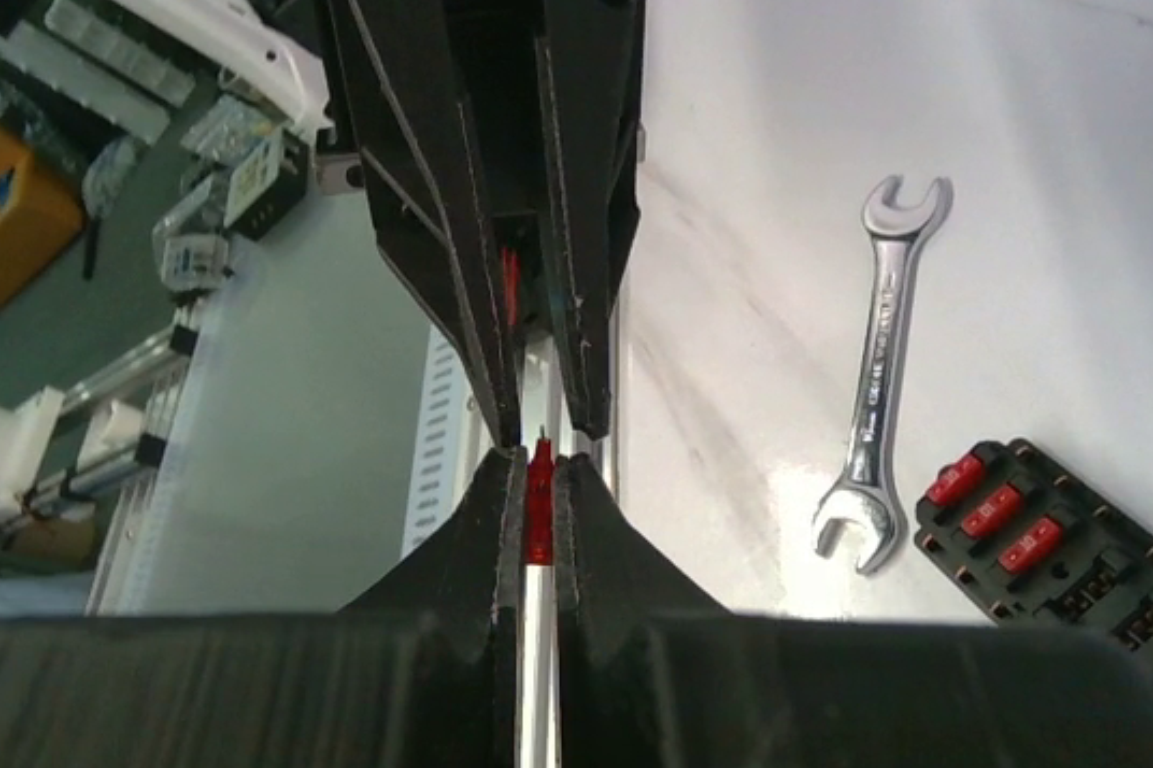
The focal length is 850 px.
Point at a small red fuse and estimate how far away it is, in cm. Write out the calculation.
Location: (964, 476)
Edge pixels: (936, 502), (977, 461)
Apparent size = sqrt((977 - 936)**2 + (502 - 461)**2) = 58 px
Actual size ~ 1.8 cm
Distance = focal length * actual size / apparent size = 850 * 1.8 / 58 = 26.4 cm
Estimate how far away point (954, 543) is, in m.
0.270
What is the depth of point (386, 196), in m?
0.197
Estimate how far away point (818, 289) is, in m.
0.383
